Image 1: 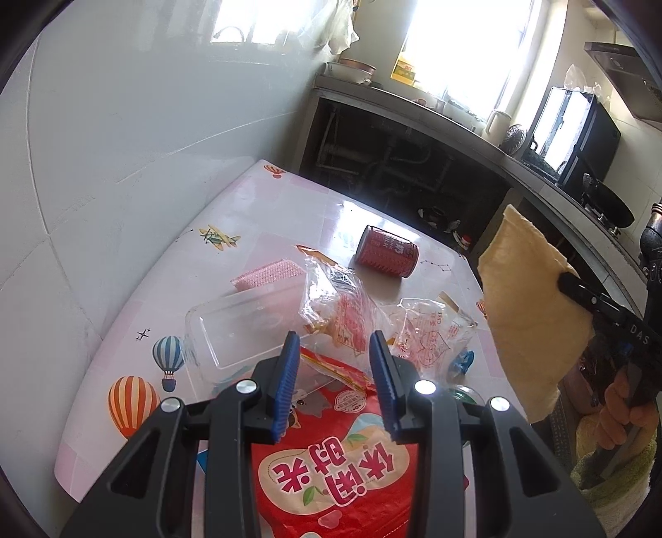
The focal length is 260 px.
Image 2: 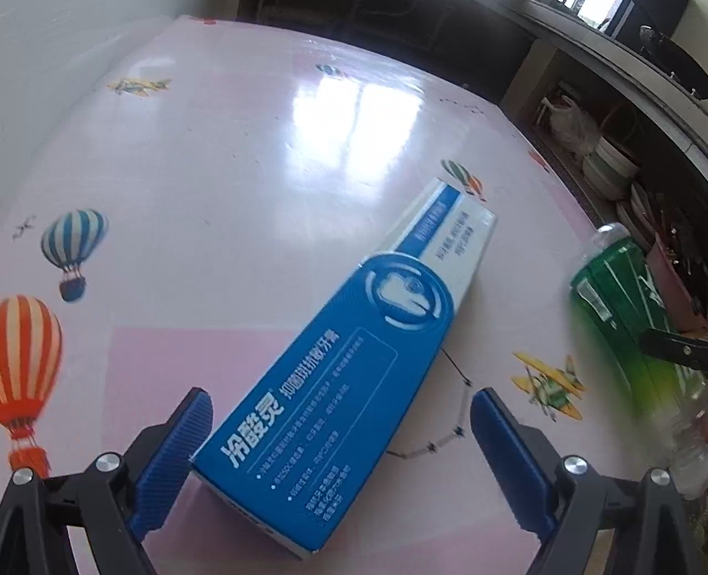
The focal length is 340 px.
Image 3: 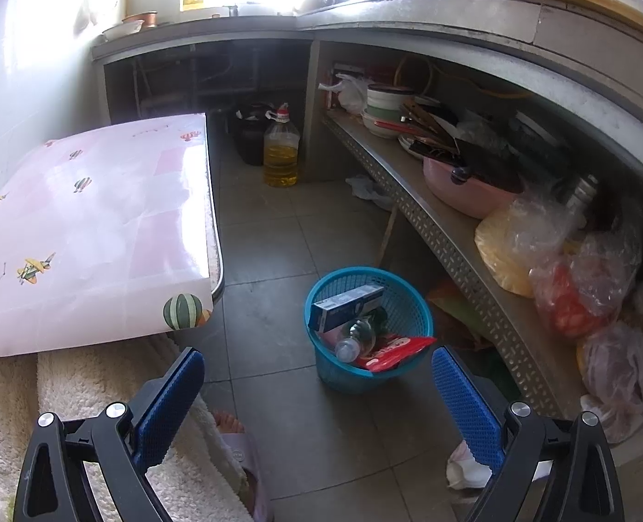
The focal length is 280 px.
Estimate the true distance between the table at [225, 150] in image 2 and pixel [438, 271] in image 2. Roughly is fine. around 163 mm
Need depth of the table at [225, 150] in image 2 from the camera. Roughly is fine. around 210 mm
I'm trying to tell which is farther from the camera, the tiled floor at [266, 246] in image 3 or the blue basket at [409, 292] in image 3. the tiled floor
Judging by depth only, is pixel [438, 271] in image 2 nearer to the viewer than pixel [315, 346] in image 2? no
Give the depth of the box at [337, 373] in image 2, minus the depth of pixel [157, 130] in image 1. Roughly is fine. -118 mm
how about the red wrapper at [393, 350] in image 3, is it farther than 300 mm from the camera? yes
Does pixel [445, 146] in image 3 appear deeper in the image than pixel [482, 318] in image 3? yes
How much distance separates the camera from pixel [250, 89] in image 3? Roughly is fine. around 1318 mm
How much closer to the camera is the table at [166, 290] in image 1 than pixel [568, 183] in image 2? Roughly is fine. 532 mm
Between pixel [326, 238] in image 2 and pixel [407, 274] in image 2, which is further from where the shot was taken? pixel [326, 238] in image 2
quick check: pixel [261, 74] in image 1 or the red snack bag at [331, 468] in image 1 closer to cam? the red snack bag at [331, 468] in image 1
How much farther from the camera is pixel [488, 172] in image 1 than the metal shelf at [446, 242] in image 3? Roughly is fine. 734 mm
